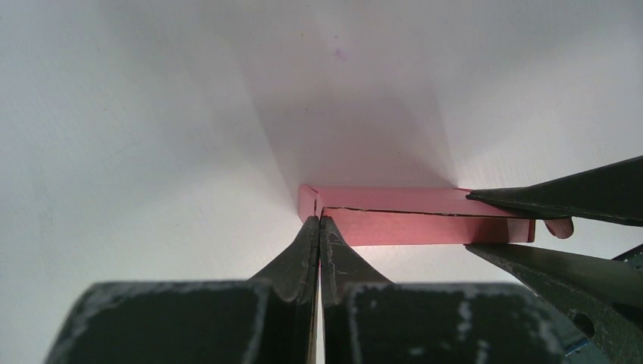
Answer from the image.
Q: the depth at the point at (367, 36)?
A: around 23.1 centimeters
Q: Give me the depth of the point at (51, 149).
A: around 20.9 centimeters
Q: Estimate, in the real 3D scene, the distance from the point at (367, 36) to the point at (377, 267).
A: around 17.5 centimeters
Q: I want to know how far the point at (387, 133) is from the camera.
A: around 24.5 centimeters
